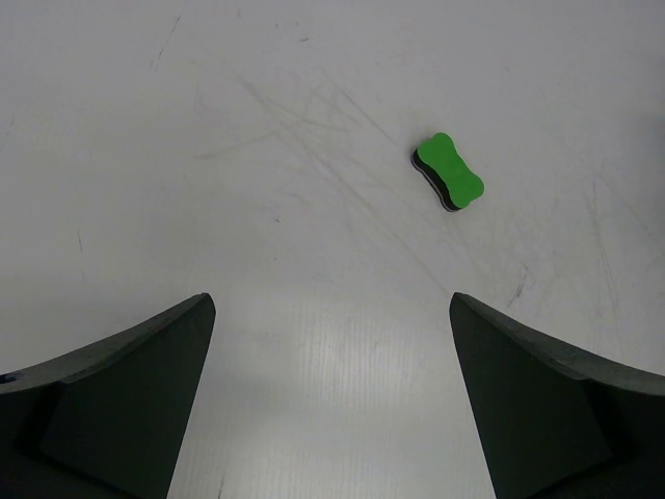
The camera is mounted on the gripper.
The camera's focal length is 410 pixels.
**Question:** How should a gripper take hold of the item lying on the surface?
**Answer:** Line the fingers up with its narrow middle and squeeze gently from both long sides.

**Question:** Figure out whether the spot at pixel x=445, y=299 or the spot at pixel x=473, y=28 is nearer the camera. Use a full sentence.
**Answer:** Of the spot at pixel x=473, y=28 and the spot at pixel x=445, y=299, the lower depth value goes to the spot at pixel x=445, y=299.

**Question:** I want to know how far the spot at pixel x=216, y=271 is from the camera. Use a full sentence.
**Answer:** In this image, the depth of the spot at pixel x=216, y=271 is roughly 32.5 cm.

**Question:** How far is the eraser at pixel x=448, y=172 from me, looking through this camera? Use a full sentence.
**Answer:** In camera coordinates, the eraser at pixel x=448, y=172 has a depth of 38.0 cm.

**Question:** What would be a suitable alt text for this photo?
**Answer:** A small green and black object lies on a scuffed pale surface beyond two dark gripper fingers.

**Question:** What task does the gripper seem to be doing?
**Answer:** It seems to be approaching the lone item on the surface, perhaps to pick it up.

